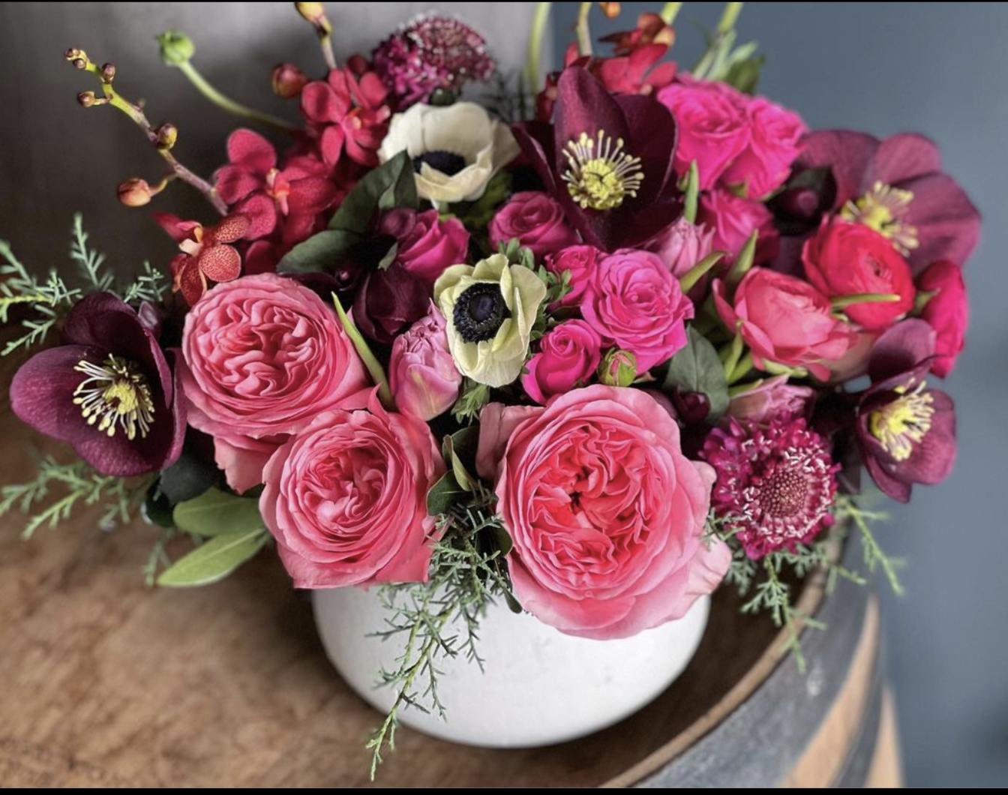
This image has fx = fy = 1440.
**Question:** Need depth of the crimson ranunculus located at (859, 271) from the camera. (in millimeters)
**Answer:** approx. 587 millimeters

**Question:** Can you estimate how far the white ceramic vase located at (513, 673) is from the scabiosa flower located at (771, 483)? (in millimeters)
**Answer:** approx. 149 millimeters

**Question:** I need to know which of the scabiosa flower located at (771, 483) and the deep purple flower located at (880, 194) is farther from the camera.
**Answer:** the deep purple flower

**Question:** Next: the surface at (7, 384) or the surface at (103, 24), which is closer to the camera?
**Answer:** the surface at (7, 384)

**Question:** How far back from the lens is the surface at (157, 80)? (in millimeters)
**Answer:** approx. 723 millimeters

